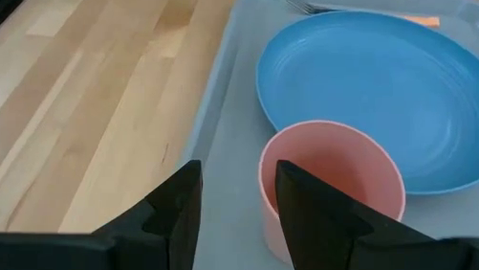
Quick one: fingertip distance to the cup?
About 5.3 inches straight-line.
Distance from the jaw tips to the plate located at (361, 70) along the approach axis?
About 11.3 inches, forward only.
gripper has to go left to reach the plate? Return a boolean.
False
